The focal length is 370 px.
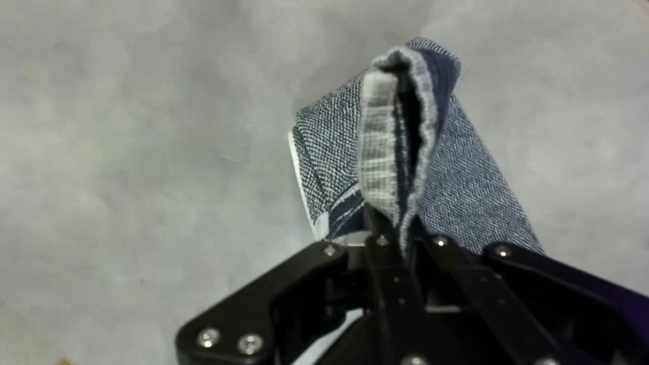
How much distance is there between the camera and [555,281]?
0.345 feet

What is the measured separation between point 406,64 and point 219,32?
327mm

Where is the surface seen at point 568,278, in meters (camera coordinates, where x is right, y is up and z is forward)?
(0.070, -0.027, 0.106)

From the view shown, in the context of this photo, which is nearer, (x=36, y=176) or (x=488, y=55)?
(x=488, y=55)

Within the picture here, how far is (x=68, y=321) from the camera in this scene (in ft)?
1.562

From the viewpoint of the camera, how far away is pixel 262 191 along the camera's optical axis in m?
0.430

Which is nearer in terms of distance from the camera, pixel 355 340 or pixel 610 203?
pixel 355 340

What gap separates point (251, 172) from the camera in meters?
0.426

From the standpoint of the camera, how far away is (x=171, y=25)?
401 mm

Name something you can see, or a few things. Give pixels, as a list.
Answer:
- towel [471, 187]

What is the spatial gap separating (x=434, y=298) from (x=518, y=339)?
0.160 ft

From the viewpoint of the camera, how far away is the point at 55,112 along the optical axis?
424 millimetres

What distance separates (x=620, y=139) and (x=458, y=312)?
16.44 inches

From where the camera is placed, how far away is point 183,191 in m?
0.435

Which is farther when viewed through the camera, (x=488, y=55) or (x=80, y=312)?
(x=80, y=312)

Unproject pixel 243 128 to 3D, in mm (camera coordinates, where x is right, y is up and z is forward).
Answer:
(-91, 63, 417)

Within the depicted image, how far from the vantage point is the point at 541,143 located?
400mm
